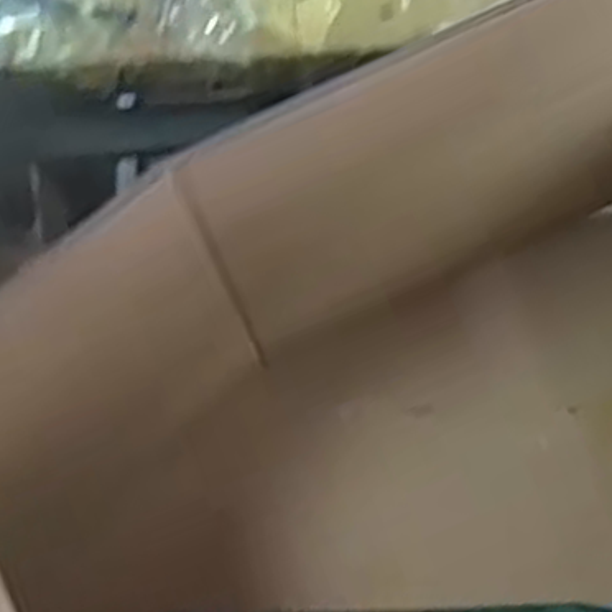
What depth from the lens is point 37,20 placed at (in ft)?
2.730

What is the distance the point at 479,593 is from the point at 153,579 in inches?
10.37

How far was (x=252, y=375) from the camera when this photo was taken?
36.34 inches

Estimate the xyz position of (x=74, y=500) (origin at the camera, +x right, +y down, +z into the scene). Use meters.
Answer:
(-0.171, 0.143, 0.881)

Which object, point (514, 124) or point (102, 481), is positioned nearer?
point (514, 124)

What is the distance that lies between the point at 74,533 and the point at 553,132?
0.460 m

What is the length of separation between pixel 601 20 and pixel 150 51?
0.323m

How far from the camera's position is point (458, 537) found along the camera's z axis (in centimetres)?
95.1

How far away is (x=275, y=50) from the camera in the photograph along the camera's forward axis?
822 mm

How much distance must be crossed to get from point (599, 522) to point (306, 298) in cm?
42.3

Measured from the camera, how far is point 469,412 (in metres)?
0.968

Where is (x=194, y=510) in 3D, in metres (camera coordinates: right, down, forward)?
(-0.085, 0.157, 0.908)

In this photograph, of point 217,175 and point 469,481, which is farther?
point 469,481

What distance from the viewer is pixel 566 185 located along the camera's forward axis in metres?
0.713

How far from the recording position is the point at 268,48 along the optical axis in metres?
0.821

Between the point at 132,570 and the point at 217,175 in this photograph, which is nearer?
the point at 217,175

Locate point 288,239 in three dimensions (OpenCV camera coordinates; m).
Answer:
(-0.010, -0.041, 0.700)

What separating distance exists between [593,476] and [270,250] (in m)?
0.442

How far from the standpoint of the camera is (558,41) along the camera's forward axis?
0.685 metres

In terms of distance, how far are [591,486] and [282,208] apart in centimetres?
45.3

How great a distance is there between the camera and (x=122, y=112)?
35.53 inches
